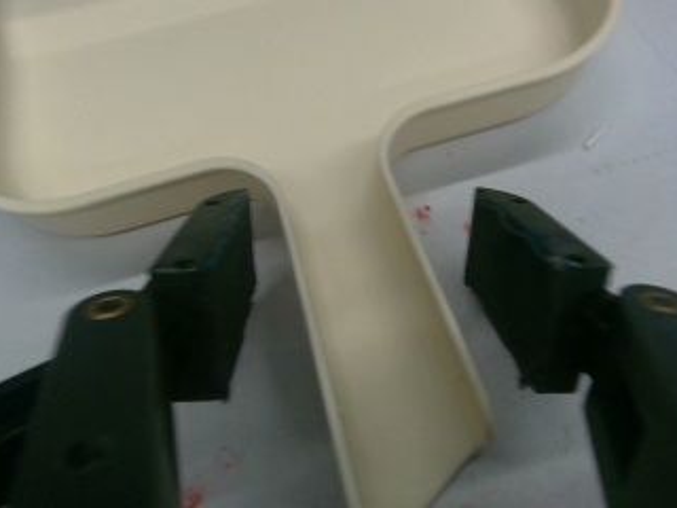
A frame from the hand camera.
Query: Of the spot at <521, 365> and the spot at <189, 104>, is the latter farther from the camera? Write 1 for yes and 0 for no.
Result: 1
Query: What is the distance between the camera and the spot at <5, 24>?
Result: approximately 151mm
Query: Depth of the spot at <515, 155> from the viewer?
Result: approximately 121mm
Query: For my depth test, please say which of the spot at <438, 164> and the spot at <212, 24> is the farther object.
Result: the spot at <212, 24>
Query: What's the distance to the spot at <398, 85> from the camera position?
Result: approximately 133mm
